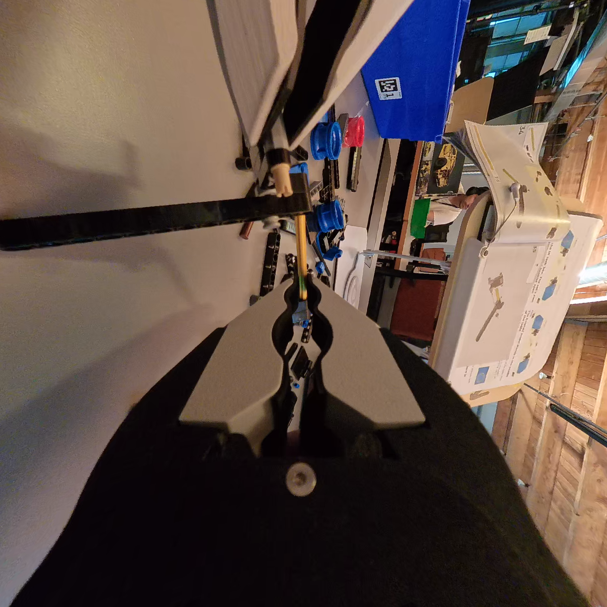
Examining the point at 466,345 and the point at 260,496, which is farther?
the point at 466,345

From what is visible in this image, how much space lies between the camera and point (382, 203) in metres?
0.59

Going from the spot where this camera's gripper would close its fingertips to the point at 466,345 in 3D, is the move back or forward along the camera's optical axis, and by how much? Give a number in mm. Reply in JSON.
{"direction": "forward", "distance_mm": 217}

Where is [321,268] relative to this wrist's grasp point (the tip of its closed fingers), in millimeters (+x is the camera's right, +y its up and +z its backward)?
(21, 26, -150)

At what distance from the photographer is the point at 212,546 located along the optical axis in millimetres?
41

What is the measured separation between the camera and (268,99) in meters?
0.06

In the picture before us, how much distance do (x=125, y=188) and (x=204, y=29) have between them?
9.1 cm

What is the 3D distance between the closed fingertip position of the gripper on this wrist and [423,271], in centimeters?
341.7

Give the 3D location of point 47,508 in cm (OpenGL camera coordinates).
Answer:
(-10.3, -8.2, -10.2)

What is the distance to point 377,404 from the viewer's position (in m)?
0.07

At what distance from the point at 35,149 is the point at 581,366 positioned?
639.4 cm

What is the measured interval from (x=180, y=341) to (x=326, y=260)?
0.23 metres

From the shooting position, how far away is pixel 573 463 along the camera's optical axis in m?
4.00

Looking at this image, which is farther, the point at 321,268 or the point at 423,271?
the point at 423,271

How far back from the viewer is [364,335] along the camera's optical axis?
91mm

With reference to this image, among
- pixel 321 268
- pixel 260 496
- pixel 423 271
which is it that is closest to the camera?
pixel 260 496

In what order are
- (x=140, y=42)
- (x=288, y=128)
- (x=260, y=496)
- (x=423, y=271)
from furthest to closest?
(x=423, y=271), (x=140, y=42), (x=288, y=128), (x=260, y=496)

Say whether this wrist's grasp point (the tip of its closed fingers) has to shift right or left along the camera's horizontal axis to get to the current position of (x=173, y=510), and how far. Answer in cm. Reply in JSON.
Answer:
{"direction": "left", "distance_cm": 2.4}

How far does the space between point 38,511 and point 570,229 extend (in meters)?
0.59

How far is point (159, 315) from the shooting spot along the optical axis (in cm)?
13.2

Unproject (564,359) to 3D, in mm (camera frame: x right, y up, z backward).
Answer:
(4529, -978, -4415)

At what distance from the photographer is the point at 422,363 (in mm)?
80

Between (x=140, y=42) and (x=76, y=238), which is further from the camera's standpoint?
(x=140, y=42)

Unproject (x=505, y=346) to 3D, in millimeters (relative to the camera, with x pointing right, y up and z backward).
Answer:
(322, -68, -405)

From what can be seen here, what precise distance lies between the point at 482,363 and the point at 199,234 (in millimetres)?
447

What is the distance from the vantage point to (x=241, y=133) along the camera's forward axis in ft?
0.52

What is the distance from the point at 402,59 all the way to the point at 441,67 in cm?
4.3
